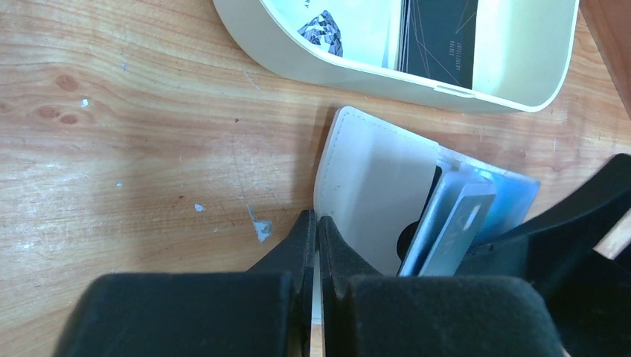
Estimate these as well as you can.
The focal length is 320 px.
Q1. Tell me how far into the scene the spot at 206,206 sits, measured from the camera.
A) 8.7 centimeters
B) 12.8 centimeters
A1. B

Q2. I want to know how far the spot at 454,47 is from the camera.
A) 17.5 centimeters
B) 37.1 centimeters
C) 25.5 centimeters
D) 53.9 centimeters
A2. A

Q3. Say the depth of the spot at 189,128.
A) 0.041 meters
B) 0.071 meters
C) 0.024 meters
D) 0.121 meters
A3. D

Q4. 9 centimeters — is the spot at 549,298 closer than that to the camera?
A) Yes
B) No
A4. B

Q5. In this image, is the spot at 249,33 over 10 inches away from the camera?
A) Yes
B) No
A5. B

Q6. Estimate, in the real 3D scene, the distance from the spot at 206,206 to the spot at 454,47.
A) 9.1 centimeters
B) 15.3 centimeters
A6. B

